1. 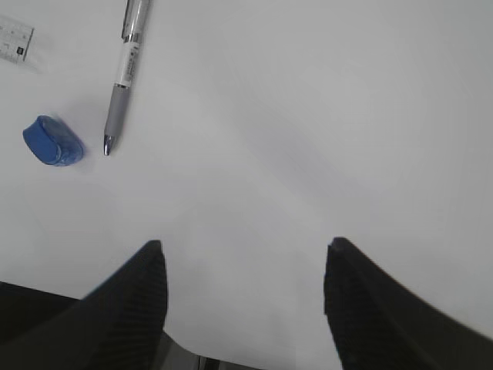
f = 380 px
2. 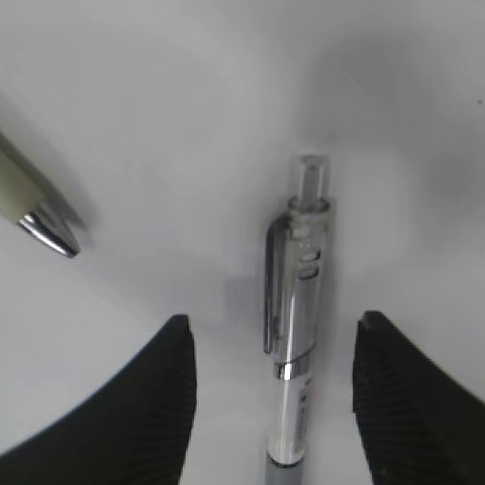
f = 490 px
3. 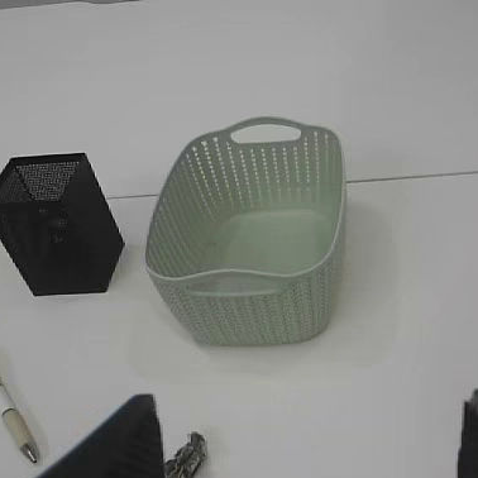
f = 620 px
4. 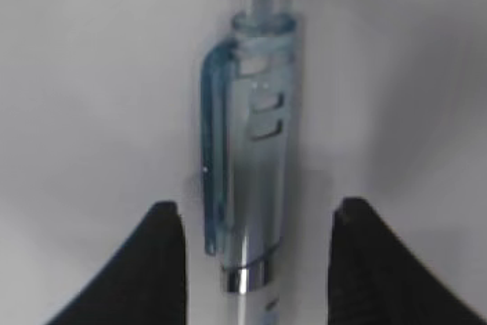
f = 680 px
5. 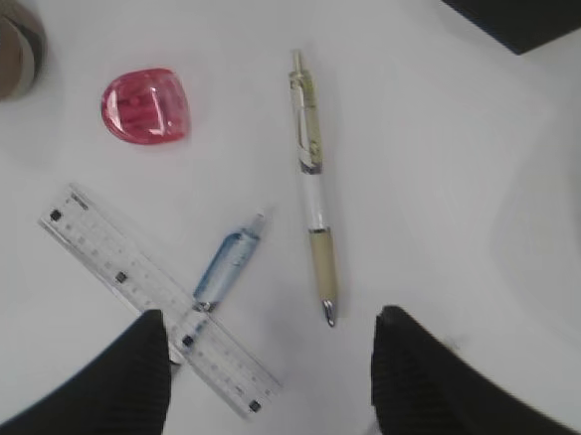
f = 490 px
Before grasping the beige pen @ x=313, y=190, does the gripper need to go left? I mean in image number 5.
no
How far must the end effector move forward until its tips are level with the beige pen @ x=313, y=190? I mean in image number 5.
The beige pen @ x=313, y=190: 147 mm.
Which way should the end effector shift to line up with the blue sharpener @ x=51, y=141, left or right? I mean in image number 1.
That's left.
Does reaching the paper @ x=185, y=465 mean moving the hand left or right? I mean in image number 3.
Should be left.
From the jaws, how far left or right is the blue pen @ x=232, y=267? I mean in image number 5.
It's 18 mm to the left.
